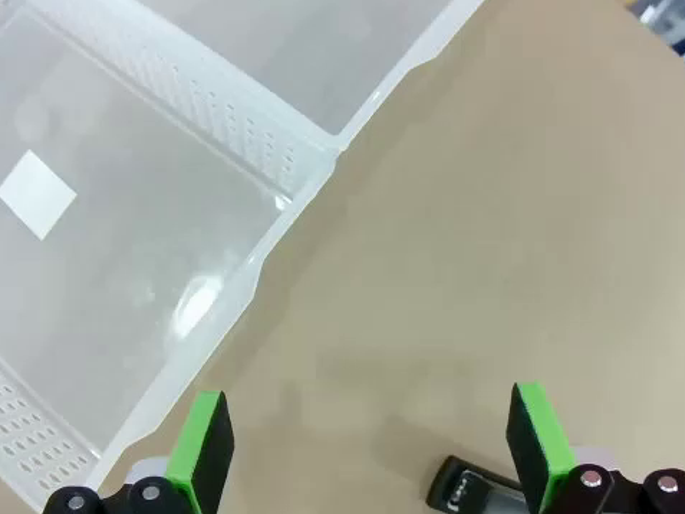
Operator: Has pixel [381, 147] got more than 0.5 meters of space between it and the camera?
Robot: no
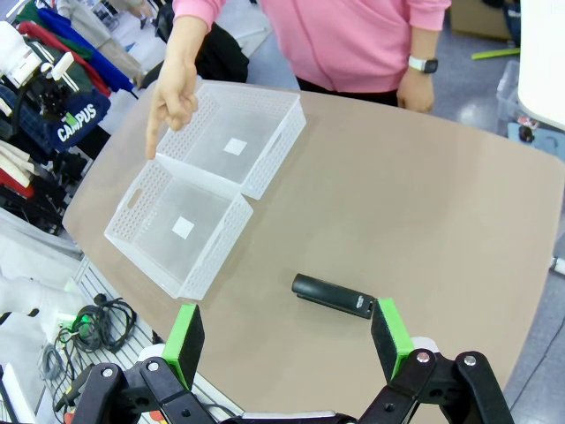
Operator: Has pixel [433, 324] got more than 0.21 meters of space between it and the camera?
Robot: yes
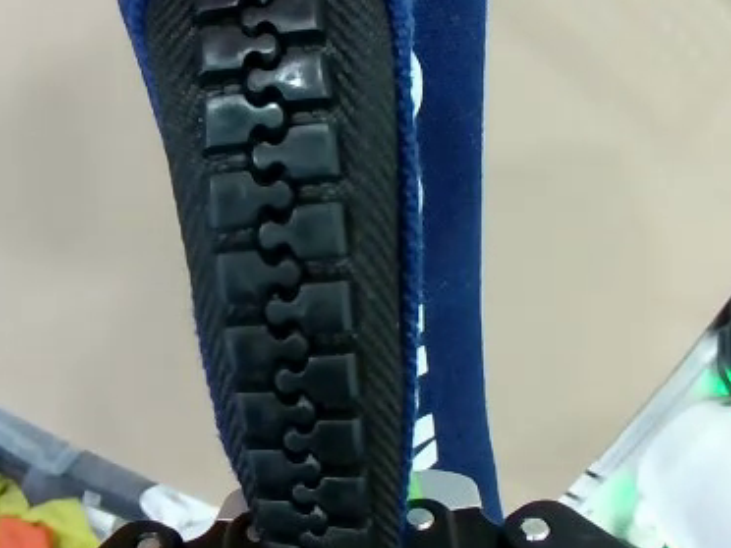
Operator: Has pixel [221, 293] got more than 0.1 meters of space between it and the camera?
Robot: no
